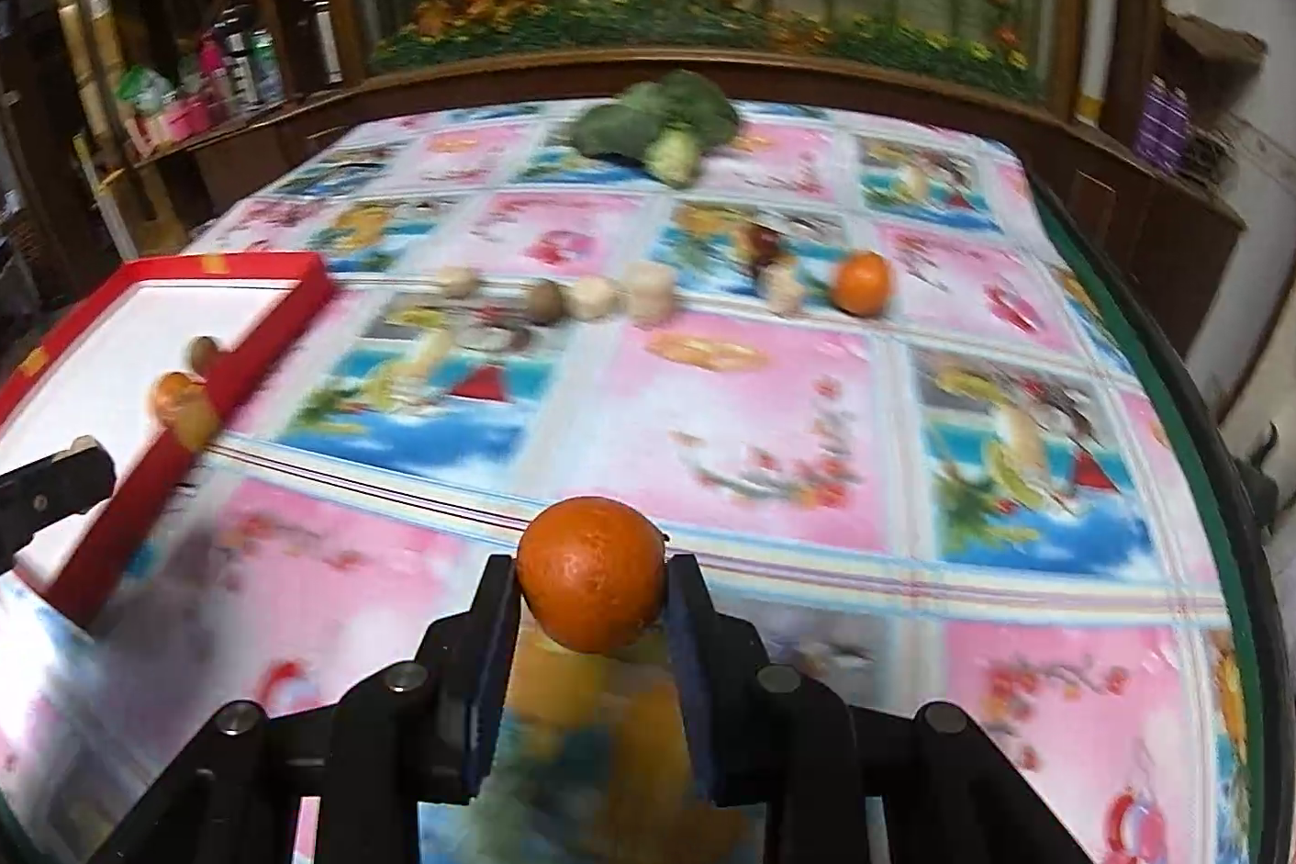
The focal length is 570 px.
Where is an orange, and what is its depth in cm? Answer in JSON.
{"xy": [591, 556], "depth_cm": 10.3}
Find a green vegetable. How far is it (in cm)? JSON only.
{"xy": [673, 159], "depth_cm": 37.5}
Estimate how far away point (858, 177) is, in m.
0.394
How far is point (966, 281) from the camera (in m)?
0.286
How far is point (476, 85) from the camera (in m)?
1.154
